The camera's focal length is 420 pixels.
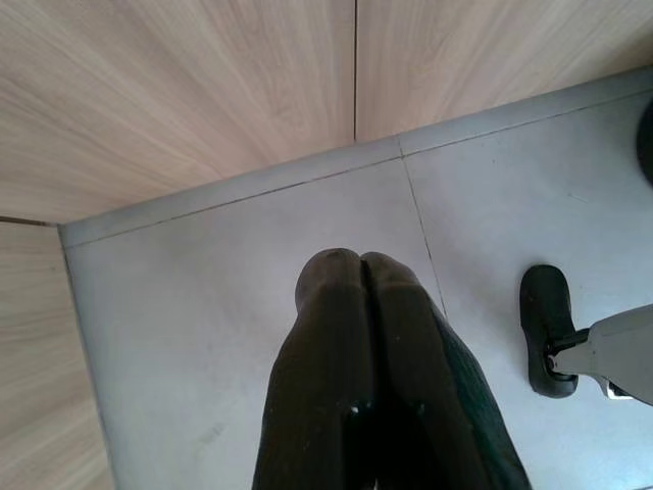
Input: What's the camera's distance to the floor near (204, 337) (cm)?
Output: 68.4
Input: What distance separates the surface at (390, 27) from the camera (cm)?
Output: 33.0
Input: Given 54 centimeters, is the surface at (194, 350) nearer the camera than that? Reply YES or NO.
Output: NO
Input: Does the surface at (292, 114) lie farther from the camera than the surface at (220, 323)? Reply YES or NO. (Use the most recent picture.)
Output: NO
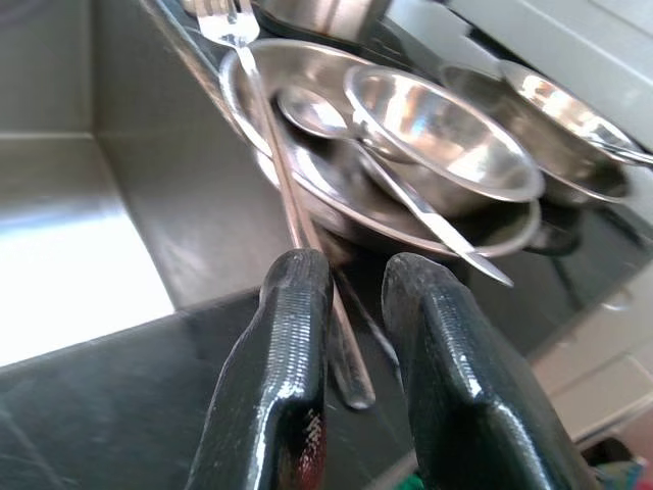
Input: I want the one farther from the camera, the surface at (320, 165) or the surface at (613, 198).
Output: surface at (613, 198)
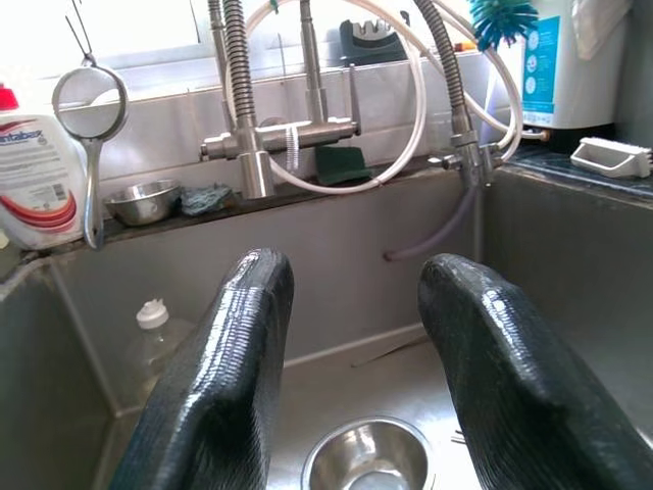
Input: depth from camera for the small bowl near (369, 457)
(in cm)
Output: 43.6
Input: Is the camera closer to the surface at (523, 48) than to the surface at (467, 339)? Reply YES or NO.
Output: NO
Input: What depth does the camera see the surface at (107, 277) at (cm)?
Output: 45.8
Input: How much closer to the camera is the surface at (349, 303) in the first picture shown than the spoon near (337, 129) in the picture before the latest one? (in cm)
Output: 17.7
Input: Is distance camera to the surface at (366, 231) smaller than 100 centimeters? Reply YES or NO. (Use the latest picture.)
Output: YES
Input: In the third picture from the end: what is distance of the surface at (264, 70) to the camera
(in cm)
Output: 35.0
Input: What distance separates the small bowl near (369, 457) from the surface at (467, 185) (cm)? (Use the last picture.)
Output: 30.2
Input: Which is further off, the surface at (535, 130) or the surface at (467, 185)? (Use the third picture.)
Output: surface at (535, 130)
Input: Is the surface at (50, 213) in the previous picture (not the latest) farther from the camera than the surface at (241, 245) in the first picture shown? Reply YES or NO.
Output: NO
